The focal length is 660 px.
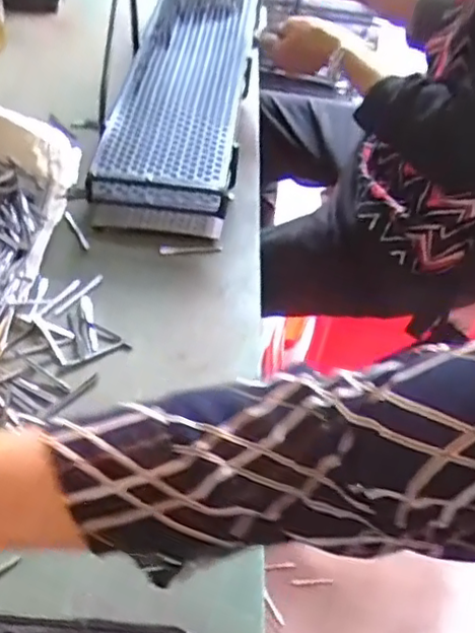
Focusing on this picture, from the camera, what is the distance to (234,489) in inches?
12.58

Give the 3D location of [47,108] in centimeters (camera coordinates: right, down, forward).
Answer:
(-27.8, -30.4, 95.6)

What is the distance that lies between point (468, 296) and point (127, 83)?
50.9 cm

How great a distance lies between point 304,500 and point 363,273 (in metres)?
0.539

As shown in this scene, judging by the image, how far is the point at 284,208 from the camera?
4.173ft

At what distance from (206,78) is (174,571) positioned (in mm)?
692

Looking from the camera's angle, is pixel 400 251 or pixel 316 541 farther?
pixel 400 251

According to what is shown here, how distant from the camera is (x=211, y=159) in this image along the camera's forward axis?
74.9 centimetres

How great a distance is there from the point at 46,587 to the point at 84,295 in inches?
11.79

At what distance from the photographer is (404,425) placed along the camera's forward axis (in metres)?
0.281

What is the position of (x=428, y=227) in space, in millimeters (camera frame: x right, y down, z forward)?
(219, -101, 761)

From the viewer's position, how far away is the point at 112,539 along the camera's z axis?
0.320m

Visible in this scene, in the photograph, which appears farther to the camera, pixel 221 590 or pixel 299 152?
pixel 299 152

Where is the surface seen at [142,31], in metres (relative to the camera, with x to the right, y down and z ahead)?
(-0.133, -0.398, 0.926)

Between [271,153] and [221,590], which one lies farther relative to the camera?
[271,153]

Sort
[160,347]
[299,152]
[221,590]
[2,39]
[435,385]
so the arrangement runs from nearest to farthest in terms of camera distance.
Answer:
[435,385]
[221,590]
[160,347]
[2,39]
[299,152]

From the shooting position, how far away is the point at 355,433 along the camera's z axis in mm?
298

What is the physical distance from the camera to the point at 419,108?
80.9cm

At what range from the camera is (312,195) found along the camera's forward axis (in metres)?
1.147

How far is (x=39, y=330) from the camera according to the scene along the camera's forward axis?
0.630 meters

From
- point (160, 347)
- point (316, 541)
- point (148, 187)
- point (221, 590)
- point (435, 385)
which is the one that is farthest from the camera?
point (148, 187)

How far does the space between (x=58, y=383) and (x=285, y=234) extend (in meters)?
0.448

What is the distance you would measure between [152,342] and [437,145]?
0.572 meters
